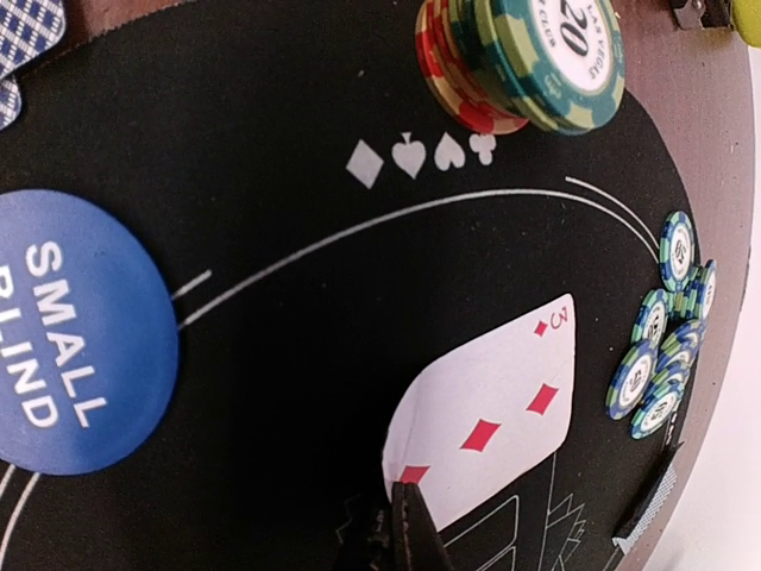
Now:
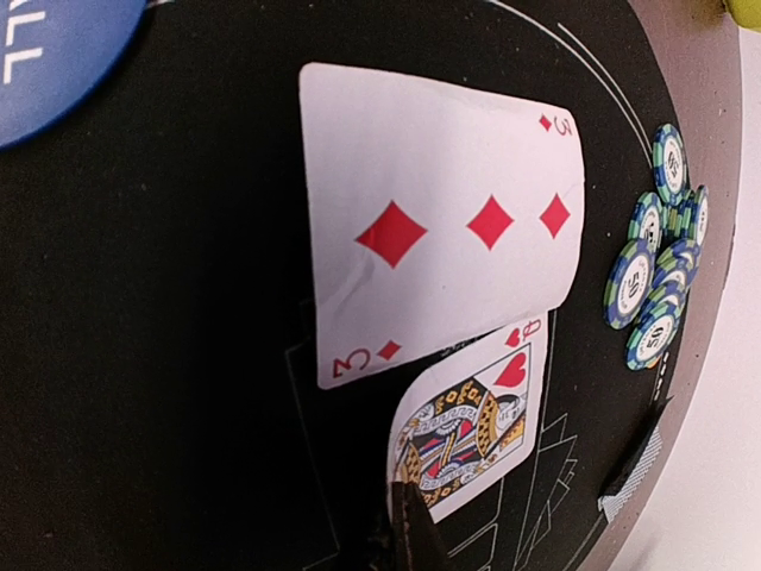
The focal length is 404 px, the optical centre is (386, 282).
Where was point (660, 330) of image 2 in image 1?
[664, 404]
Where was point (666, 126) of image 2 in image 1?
[674, 216]
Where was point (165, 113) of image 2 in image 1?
[220, 414]
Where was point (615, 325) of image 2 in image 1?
[617, 417]
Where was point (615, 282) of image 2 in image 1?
[616, 387]
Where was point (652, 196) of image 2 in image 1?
[657, 294]
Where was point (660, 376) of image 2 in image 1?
[671, 424]
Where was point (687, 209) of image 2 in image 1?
[693, 291]
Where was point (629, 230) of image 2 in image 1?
[632, 335]
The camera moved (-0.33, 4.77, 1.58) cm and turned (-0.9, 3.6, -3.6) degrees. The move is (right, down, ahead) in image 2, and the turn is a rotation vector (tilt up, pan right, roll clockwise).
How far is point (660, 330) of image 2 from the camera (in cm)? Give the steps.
Match in image 1: (664, 404)
Lens distortion: too large to triangulate
Depth ≈ 16.8 cm
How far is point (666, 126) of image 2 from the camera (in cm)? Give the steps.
Match in image 1: (674, 216)
Lens distortion: too large to triangulate
Depth ≈ 14.8 cm
